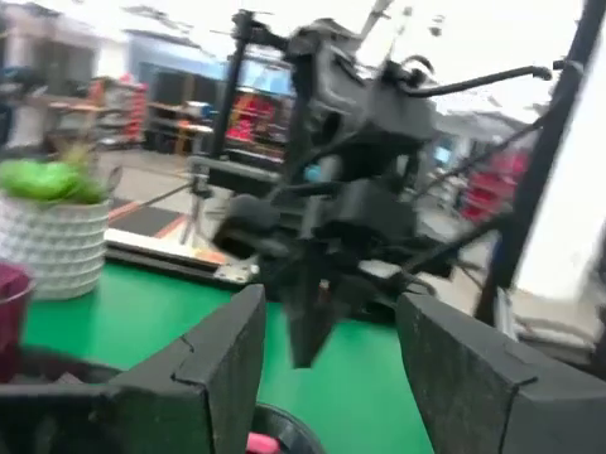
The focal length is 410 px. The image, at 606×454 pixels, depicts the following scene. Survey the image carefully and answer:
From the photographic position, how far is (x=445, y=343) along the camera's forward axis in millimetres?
75

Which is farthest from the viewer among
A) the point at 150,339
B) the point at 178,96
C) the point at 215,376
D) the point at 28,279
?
the point at 178,96

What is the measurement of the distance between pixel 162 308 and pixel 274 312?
17.6 centimetres

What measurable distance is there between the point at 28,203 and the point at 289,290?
0.40 meters

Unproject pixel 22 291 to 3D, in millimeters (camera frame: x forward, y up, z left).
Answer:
(349, -57, 246)

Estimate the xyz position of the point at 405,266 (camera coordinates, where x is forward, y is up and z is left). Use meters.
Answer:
(0.712, -0.069, -0.178)

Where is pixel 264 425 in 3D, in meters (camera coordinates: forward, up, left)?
(0.385, -0.189, 0.037)

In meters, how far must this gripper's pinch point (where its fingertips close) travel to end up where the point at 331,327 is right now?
0.24

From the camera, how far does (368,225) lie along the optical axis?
31.8 cm

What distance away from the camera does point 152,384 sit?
0.06 m

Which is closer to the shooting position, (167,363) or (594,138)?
(167,363)

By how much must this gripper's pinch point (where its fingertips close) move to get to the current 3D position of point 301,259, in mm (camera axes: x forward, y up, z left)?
(226, -6, 10)

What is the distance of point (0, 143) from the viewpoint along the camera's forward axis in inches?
158.53

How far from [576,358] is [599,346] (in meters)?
0.06

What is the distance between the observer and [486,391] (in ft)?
0.21

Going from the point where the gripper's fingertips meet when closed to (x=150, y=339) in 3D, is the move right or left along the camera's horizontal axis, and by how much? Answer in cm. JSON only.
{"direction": "left", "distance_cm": 20.4}

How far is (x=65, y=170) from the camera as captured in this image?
0.57 metres

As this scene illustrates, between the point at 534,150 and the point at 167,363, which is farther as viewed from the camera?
the point at 534,150

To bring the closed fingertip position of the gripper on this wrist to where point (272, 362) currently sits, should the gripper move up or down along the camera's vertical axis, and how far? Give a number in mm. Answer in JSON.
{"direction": "down", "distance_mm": 155}

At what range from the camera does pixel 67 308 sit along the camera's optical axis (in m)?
0.55

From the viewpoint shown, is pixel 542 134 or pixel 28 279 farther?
pixel 542 134

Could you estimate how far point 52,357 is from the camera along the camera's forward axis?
401 mm

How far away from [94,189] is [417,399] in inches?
24.42

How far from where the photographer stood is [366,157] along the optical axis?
333mm

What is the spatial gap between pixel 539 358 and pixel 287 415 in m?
0.36

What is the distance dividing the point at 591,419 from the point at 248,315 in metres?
0.06

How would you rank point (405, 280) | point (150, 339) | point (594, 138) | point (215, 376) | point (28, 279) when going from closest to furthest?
1. point (215, 376)
2. point (28, 279)
3. point (150, 339)
4. point (405, 280)
5. point (594, 138)
